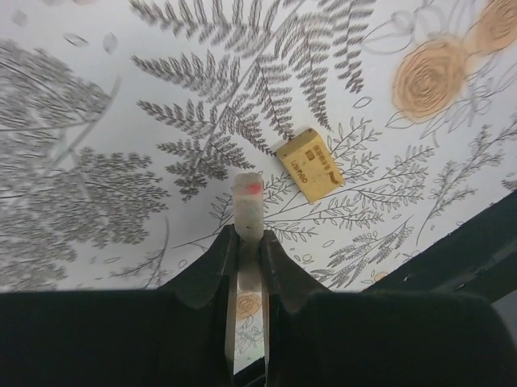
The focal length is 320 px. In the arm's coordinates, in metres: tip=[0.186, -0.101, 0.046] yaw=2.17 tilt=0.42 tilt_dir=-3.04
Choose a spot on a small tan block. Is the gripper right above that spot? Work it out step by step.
Small tan block: pixel (305, 157)
Going straight down, the gripper lands at: (249, 234)
Gap right in the image ≈ 0.030 m
Gap up in the image ≈ 0.032 m
Image right, in the arm's axes = (cos(yaw), sin(yaw)) = (cos(2.17), sin(2.17)) = (-0.564, 0.826)
Image up, in the arm's axes = (-sin(yaw), cos(yaw)) = (-0.826, -0.564)
Move = gap right × image right + gap up × image up = 0.030 × (-0.564, 0.826) + 0.032 × (-0.826, -0.564) = (-0.043, 0.007) m
Target = tip + move = (0.186, -0.101) + (-0.043, 0.007) = (0.143, -0.094) m
Length of the move = √((-0.043)² + 0.007²) = 0.044 m
Lined up (within 0.02 m)? 0.044 ≥ 0.02, so no
